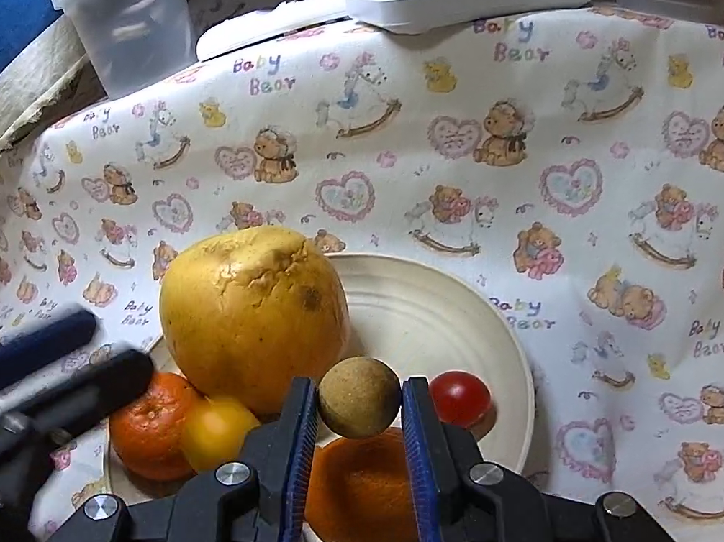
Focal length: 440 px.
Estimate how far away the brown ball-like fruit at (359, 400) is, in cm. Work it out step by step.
Physical size ~ 2.2 cm
Opposite edges: (359, 356), (359, 438)
Apparent size = 438 - 356 = 82 px
Depth = focal length * physical size / apparent size = 440 * 2.2 / 82 = 11.8 cm
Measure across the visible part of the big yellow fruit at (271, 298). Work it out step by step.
Physical size ~ 8.0 cm
Opposite edges: (181, 370), (325, 257)
Apparent size = sqrt((325 - 181)**2 + (370 - 257)**2) = 183 px
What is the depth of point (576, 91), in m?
0.191
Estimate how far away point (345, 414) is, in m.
0.112
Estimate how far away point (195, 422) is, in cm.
16.6
